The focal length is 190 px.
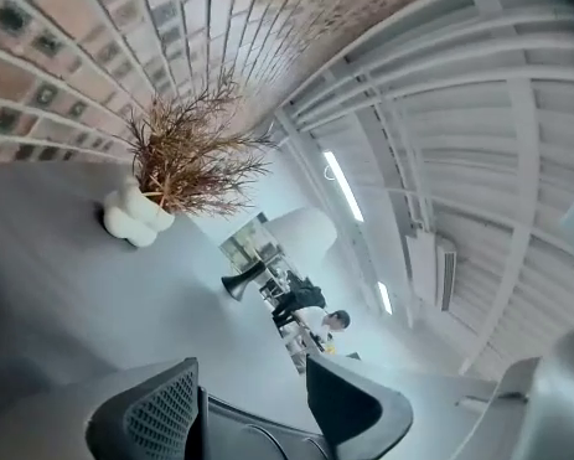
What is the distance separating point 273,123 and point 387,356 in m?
5.15

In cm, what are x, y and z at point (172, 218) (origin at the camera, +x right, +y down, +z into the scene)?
(-18.1, -2.3, 26.8)

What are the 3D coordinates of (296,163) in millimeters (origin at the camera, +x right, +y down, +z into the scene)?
(208, -1285, 3617)

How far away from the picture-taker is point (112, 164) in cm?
34.6

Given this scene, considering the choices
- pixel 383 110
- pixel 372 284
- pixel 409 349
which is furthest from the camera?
pixel 372 284

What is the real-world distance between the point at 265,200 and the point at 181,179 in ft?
11.14

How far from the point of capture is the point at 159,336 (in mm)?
165

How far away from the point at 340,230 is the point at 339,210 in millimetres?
401

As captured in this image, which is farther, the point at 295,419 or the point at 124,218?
the point at 295,419

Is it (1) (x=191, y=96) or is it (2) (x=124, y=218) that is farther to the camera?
(1) (x=191, y=96)

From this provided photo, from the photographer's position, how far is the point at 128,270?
192mm

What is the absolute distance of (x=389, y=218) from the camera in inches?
112.52

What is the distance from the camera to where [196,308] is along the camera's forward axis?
0.951ft

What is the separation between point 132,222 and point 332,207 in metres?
3.50

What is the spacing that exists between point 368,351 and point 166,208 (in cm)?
481.6

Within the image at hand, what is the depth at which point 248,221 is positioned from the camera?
3.53 metres

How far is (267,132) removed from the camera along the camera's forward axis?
9.865 feet

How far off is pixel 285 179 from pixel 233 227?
135.4 cm

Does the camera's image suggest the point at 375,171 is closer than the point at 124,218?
No

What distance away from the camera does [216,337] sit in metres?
0.28

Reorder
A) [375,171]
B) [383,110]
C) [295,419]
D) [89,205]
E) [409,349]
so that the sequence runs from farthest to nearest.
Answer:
1. [409,349]
2. [375,171]
3. [383,110]
4. [295,419]
5. [89,205]

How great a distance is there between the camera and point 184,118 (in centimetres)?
19.9

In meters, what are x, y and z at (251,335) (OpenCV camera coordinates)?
(-0.085, 0.269, 0.424)
